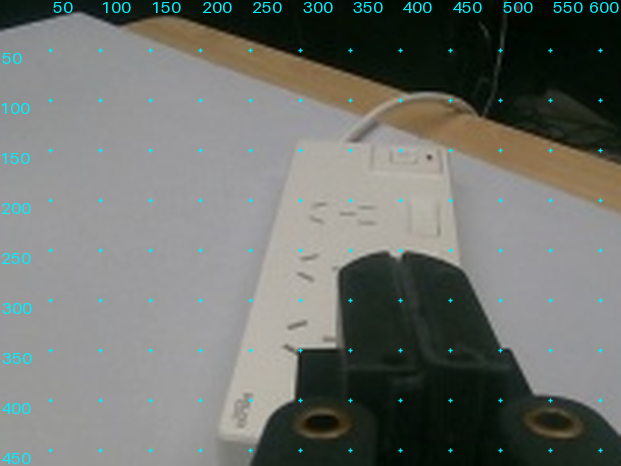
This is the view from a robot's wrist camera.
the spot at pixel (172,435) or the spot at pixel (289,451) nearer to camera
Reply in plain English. The spot at pixel (289,451) is closer.
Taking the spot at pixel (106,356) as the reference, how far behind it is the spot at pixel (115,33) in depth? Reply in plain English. That's about 35.1 cm.
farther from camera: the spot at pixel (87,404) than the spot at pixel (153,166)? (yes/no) no
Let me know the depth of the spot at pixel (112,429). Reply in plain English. About 24.6 cm from the camera.
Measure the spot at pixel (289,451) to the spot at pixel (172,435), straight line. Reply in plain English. I get 19.1 cm.
